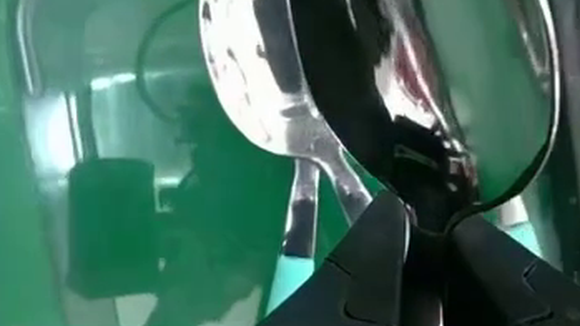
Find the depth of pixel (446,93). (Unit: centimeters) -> 8.5 cm or so.
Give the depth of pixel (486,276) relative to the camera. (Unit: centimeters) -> Approximately 6.9 cm.
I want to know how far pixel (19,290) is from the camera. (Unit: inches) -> 6.4 in or so.
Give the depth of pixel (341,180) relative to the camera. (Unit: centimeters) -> Roughly 14.3 cm.
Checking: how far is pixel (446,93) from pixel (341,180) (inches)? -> ~2.4 in
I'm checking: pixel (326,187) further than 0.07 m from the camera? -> yes
